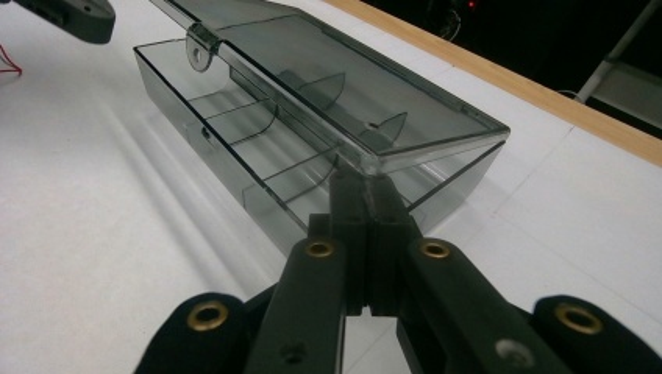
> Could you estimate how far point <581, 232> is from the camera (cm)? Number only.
20.1
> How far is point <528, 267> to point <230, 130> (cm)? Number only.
19.3
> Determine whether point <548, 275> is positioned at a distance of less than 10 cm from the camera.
No
